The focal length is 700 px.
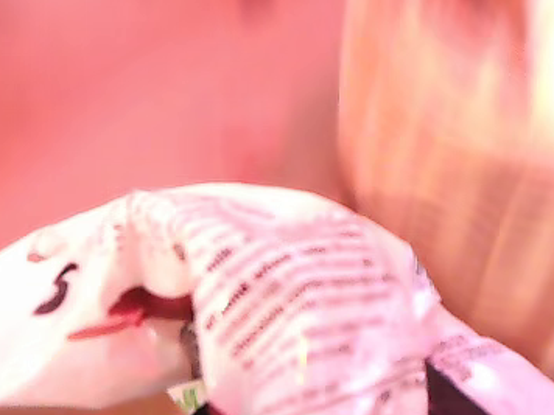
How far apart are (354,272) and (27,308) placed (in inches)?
2.30

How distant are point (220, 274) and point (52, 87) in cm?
40.5

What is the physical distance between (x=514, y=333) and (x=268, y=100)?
25.1 cm

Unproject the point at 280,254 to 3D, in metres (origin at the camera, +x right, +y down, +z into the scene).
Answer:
(0.001, 0.007, 0.098)

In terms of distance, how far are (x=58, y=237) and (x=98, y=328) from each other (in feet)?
0.07

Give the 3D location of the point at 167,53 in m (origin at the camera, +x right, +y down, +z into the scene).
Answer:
(-0.075, -0.106, 0.493)

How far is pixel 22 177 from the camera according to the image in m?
0.41

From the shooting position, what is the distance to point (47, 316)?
0.12m

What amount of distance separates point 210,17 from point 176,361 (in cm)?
42.9

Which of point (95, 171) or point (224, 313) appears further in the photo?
point (95, 171)

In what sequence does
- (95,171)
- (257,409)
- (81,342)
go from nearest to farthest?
(257,409) → (81,342) → (95,171)

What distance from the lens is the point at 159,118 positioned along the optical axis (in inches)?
17.50

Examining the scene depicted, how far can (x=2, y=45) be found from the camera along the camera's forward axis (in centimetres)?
50.1

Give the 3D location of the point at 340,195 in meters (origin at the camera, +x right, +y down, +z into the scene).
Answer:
(0.035, -0.007, 0.394)

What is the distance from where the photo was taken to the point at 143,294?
12.2 centimetres

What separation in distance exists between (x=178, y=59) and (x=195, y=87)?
0.03m

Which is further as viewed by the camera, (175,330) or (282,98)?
(282,98)

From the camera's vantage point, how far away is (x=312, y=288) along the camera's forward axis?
9.3 cm

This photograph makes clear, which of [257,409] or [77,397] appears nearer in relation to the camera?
[257,409]

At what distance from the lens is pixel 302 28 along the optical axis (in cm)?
50.8

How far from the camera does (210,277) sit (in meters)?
0.10

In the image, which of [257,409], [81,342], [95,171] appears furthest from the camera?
[95,171]

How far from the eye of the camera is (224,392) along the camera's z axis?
3.66 inches
